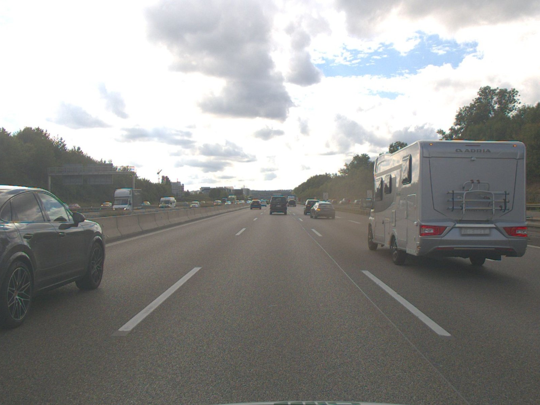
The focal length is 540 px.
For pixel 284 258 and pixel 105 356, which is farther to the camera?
pixel 284 258

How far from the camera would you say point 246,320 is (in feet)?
23.2

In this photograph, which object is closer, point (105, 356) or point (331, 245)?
point (105, 356)

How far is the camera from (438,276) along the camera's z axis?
11036 millimetres

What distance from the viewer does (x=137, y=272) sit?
11.6 meters

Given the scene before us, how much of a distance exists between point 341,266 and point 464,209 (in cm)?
343

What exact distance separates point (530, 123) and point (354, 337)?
66059 mm

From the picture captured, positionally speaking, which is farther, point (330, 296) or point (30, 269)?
point (330, 296)

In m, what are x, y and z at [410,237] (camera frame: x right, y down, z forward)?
(3.17, 0.76, 12.19)

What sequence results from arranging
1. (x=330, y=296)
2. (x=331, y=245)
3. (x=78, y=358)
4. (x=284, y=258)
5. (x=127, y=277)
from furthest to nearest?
1. (x=331, y=245)
2. (x=284, y=258)
3. (x=127, y=277)
4. (x=330, y=296)
5. (x=78, y=358)

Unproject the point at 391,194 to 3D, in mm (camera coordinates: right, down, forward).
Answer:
(3138, -187, 13950)

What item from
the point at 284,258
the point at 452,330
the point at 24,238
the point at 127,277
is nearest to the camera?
the point at 452,330

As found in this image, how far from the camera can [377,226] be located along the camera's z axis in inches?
663

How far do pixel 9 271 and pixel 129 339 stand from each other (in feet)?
5.26

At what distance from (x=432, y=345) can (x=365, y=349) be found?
0.75 meters

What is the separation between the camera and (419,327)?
259 inches

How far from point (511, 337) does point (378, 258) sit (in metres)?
8.43

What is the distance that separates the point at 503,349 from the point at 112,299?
18.5 ft

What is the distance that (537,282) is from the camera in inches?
407

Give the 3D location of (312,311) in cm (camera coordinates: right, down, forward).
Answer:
(59, 144, 753)

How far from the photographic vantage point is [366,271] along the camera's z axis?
11.8m

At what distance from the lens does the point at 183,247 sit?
17762 millimetres

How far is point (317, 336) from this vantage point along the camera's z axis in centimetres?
620
